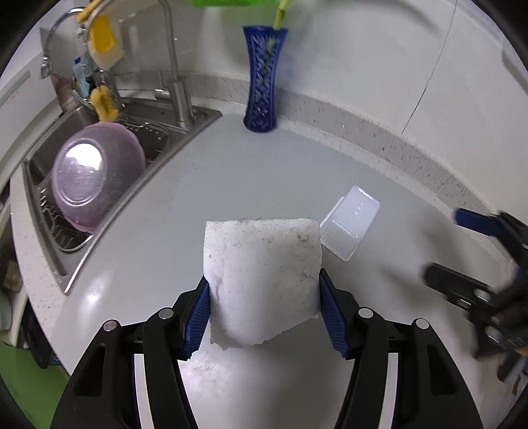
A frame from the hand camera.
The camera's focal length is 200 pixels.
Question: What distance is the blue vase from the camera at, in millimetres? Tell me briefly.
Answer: The blue vase sits 260 mm from the camera.

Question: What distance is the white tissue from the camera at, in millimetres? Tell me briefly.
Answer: The white tissue sits 102 mm from the camera.

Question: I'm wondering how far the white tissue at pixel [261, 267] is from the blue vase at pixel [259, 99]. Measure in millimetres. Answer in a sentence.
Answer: The estimated distance from the white tissue at pixel [261, 267] to the blue vase at pixel [259, 99] is 260 mm.

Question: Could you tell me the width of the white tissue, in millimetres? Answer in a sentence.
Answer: The real-world width of the white tissue is close to 58 mm.

